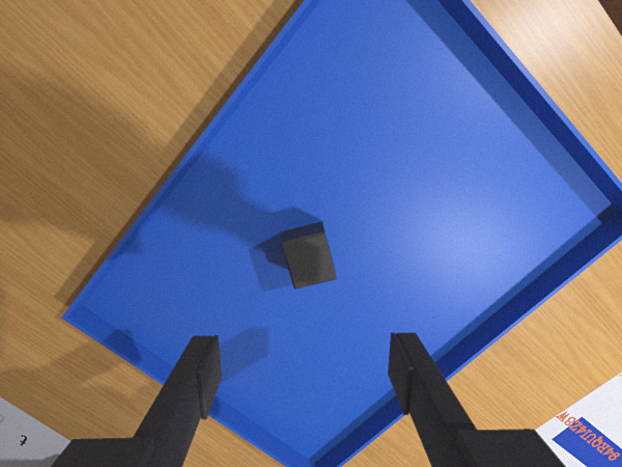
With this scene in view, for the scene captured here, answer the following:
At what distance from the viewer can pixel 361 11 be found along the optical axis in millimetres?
150

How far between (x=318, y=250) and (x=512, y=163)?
120 mm

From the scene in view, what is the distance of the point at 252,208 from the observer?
178 mm

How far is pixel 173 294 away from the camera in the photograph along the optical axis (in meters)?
0.194

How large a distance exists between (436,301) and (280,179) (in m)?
0.125

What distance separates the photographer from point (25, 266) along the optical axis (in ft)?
0.626

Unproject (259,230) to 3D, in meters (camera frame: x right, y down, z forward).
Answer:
(-0.031, -0.002, 0.182)

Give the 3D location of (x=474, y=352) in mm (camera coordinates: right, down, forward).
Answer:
(102, 74, 192)

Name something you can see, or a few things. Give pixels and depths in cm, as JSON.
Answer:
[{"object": "tray", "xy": [399, 203], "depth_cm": 17.8}, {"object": "block", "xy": [308, 255], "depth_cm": 16.1}]

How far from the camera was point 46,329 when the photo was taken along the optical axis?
0.204 metres

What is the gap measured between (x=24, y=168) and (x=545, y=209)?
0.992 ft

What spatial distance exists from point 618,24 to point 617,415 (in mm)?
1253

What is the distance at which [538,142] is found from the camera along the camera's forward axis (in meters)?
0.169

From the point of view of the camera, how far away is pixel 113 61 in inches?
6.23

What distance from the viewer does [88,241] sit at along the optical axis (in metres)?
0.186

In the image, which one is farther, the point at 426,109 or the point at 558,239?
the point at 558,239
